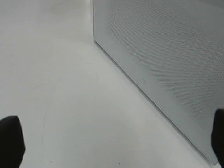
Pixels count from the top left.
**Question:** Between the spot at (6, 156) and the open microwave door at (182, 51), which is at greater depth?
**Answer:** It would be the open microwave door at (182, 51).

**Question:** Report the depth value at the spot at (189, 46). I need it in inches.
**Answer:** That's 12.2 in.

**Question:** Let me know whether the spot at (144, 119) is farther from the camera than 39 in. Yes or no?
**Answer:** No

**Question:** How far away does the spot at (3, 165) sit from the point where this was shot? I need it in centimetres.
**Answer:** It's 10.5 cm away.

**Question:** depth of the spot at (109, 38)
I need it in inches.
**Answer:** That's 19.3 in.

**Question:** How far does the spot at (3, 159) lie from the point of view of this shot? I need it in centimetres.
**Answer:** The spot at (3, 159) sits about 10.5 cm away.

